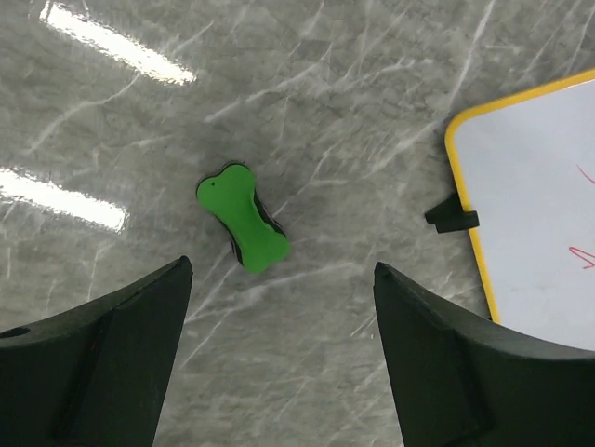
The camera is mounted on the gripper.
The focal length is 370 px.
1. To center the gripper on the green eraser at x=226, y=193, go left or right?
left
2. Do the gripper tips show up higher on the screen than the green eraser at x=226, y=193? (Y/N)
N
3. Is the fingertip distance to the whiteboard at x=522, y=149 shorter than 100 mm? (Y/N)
N
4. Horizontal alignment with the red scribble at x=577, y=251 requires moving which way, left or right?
right
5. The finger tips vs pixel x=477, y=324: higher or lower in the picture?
higher
